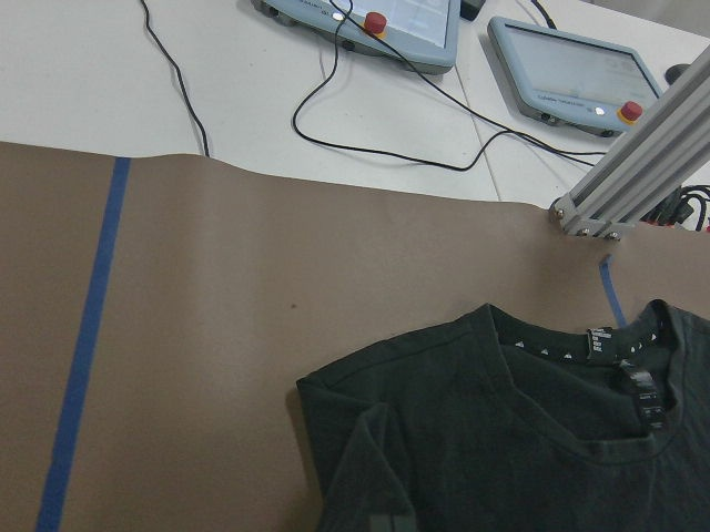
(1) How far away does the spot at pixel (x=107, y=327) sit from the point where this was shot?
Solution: Looks like 300 millimeters.
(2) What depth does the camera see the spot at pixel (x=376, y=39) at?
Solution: Roughly 689 millimeters from the viewpoint.
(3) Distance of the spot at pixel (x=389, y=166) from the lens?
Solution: 609 millimeters, roughly.
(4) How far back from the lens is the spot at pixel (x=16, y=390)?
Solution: 268 millimeters, roughly.
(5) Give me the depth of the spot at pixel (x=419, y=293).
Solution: It's 383 millimeters away.
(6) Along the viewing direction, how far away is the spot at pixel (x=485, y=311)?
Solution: Around 369 millimeters.
